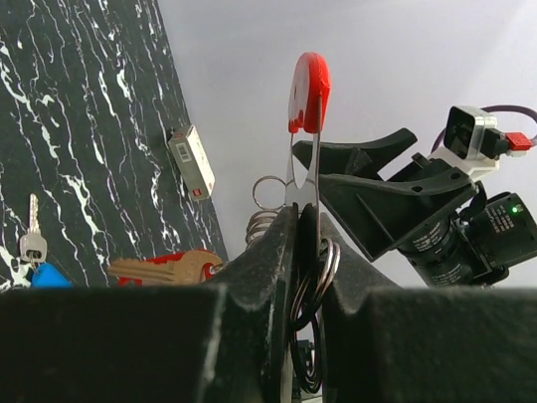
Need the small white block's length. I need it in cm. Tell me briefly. Roughly 12.4 centimeters at its longest.
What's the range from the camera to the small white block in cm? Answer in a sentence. It's 62.2 centimeters away.
